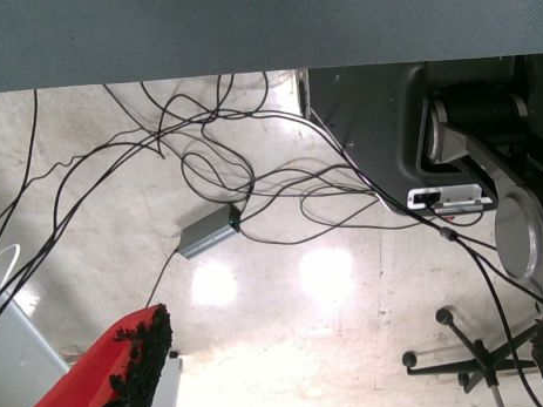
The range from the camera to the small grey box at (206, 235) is 1.39 meters.
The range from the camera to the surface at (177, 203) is 1.43 meters.
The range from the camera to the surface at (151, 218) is 1.48 meters.
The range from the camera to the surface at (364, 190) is 1.39 meters.
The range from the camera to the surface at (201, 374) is 2.14 meters.
